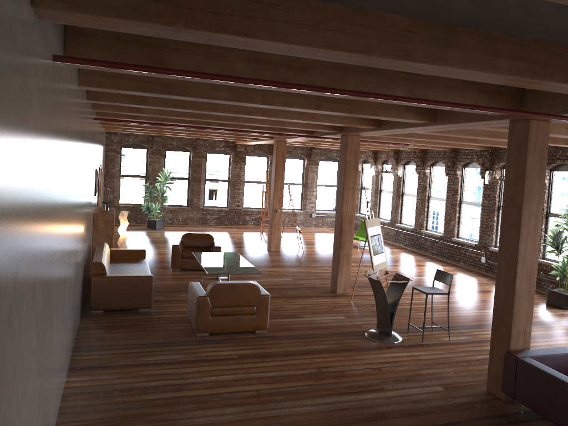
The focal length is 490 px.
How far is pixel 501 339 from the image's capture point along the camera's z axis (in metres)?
5.46

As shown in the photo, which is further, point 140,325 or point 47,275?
point 140,325

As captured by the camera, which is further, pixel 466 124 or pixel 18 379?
pixel 466 124

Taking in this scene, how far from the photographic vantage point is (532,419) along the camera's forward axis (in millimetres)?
5018

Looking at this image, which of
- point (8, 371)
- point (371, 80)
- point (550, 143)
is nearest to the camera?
point (8, 371)

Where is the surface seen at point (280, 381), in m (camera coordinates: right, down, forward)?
(-0.03, 2.15, 5.54)

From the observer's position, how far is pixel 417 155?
49.5ft

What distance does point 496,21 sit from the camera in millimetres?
3009

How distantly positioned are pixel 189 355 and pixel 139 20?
4631 millimetres

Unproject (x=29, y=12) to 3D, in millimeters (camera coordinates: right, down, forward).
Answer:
(-1220, -853, 2356)

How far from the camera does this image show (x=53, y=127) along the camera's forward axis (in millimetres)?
3387

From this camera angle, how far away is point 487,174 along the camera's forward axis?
29.5 ft

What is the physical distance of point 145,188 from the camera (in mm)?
16363

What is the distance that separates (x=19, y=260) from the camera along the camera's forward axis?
239cm

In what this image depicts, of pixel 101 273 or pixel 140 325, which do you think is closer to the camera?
pixel 140 325

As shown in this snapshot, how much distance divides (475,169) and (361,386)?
9233 millimetres

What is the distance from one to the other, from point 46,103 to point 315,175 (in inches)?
646

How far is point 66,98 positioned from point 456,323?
685 centimetres

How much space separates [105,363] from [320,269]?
6632 millimetres

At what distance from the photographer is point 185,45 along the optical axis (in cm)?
403

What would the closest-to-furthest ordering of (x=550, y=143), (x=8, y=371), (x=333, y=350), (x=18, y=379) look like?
(x=8, y=371) → (x=18, y=379) → (x=333, y=350) → (x=550, y=143)

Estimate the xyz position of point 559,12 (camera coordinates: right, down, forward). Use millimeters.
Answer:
(1556, -1003, 2771)

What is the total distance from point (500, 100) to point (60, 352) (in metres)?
4.96
